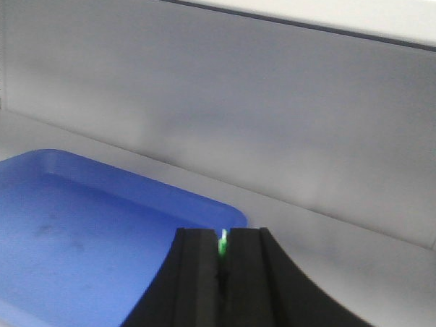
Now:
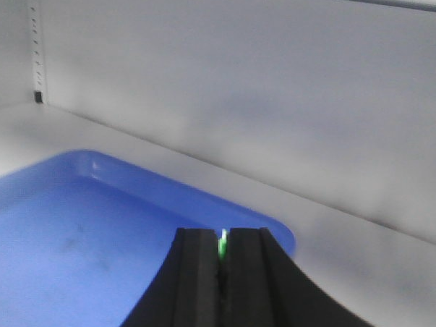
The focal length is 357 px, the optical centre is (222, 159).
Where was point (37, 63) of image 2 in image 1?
out of view
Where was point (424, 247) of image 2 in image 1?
[352, 229]
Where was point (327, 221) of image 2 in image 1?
[273, 210]
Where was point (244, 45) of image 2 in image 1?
[200, 57]
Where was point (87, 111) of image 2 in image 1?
[46, 116]
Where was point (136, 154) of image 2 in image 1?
[98, 155]
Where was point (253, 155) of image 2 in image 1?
[208, 156]
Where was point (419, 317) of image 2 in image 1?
[347, 279]
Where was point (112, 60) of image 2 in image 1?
[74, 68]
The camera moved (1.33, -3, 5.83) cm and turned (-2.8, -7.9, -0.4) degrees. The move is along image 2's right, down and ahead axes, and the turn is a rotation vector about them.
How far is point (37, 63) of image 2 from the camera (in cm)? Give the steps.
Same point in image 1: out of view, so can't triangulate
Depth ≈ 70.3 cm
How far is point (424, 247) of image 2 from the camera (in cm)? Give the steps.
Same point in image 1: (352, 229)
Lens distortion: small
Without the rotation = (352, 229) rotated by (2.8, 7.9, 0.4) degrees = (409, 216)
Disparity in y = 216 - 247 = -31 px
Pixels from centre = 216 - 159 = 57 px
Depth = (focal length * move down - pixels from centre * move ahead) / disparity = (357 * (-3) - 57 * 5.83) / (-31) = (-1071 - 332.31) / (-31) = -1403.31 / (-31) = 45.3 cm
